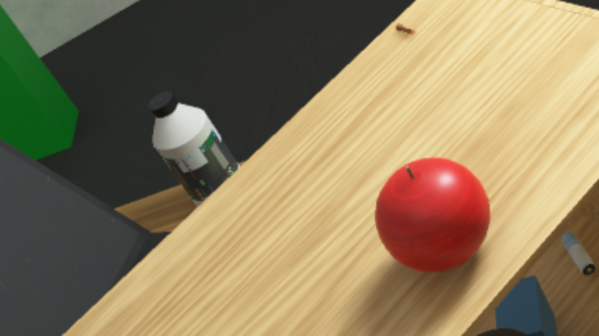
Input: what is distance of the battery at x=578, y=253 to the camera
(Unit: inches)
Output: 45.8 inches
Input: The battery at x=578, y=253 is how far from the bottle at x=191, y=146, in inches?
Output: 19.0 inches
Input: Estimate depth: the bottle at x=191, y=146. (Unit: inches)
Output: 56.7 inches
